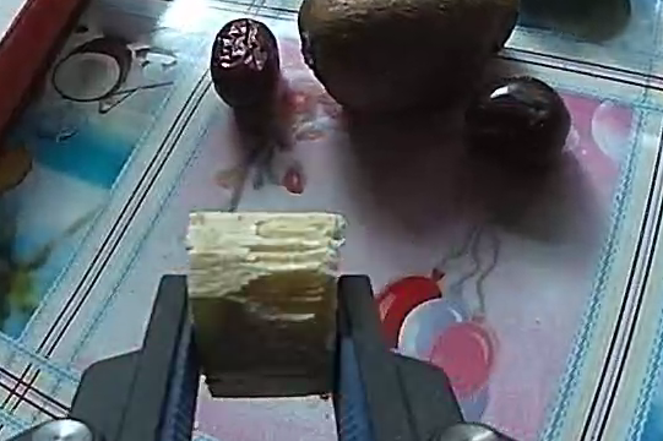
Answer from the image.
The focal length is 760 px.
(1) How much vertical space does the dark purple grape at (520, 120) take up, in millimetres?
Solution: The dark purple grape at (520, 120) rises 21 millimetres from the work surface.
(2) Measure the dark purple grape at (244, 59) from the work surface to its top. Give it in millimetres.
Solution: The dark purple grape at (244, 59) rises 19 millimetres from the work surface.
